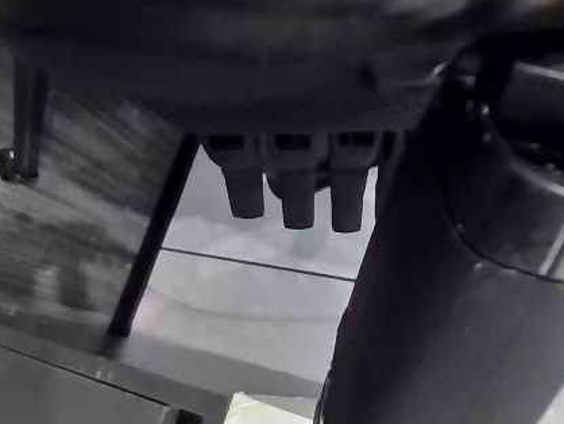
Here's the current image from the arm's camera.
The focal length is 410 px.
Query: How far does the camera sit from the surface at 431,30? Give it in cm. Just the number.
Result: 4.7
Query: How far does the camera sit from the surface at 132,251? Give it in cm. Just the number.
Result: 98.2
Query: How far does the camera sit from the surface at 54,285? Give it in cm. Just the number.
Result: 83.6
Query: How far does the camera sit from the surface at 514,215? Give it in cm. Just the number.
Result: 4.6
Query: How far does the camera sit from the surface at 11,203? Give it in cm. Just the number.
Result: 77.1
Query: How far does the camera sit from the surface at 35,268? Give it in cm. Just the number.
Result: 80.6
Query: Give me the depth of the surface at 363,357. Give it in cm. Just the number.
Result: 6.8
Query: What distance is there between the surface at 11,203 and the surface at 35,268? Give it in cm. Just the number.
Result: 11.9
